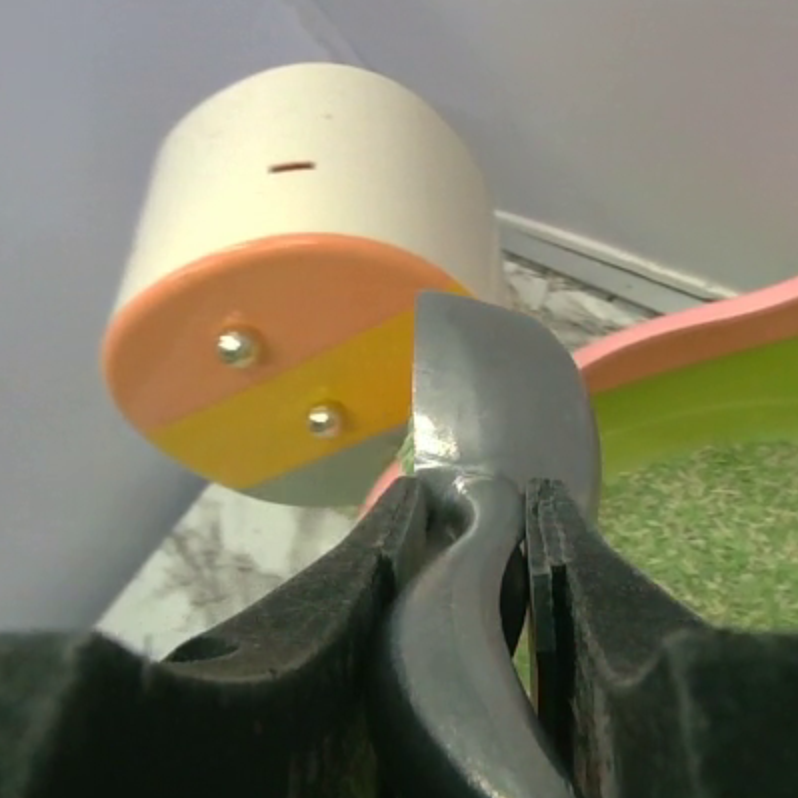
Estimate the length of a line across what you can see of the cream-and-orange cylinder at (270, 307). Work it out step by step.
True span ≈ 27.0 cm
Endpoints: (169, 455), (417, 97)
Span in the image = √((417 - 169)² + (455 - 97)²) = 436 px
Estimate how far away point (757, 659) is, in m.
0.037
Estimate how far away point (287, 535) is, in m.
0.623
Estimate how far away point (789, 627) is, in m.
0.406
